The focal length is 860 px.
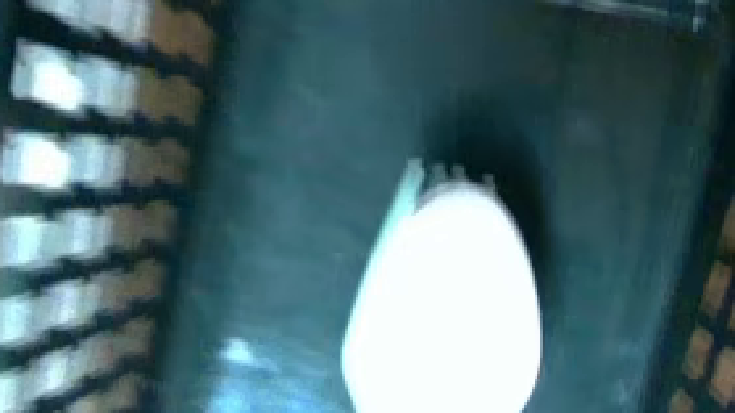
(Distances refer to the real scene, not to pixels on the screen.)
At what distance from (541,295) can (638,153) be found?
0.03 m

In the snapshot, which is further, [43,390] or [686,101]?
[686,101]

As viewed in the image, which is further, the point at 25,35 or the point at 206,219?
the point at 206,219

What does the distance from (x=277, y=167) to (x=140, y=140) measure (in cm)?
3.6

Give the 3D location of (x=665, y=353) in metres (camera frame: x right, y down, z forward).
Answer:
(0.058, 0.029, 0.170)

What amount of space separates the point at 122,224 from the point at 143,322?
2.7cm

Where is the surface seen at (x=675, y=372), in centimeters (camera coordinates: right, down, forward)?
(5.8, 3.2, 16.4)

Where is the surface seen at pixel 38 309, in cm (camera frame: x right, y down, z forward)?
(-5.2, 1.6, 13.2)

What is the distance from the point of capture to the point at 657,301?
175 millimetres

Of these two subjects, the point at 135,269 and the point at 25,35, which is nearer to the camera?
the point at 25,35

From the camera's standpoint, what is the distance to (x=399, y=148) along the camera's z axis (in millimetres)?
178

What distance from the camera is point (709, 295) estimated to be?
0.15 meters

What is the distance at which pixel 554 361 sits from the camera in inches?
7.04

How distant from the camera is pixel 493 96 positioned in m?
0.18

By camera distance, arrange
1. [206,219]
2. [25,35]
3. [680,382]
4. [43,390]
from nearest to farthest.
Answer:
[25,35] < [43,390] < [680,382] < [206,219]

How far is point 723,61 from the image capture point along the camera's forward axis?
17.1cm

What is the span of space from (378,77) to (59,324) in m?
0.08

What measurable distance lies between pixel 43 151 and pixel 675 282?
4.78 inches

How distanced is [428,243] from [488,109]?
3.8 cm

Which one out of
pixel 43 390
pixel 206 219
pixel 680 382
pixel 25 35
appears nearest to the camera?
pixel 25 35

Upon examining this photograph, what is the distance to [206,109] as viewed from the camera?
176 mm

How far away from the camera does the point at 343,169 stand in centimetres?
17.9

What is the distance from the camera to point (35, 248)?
0.13 meters
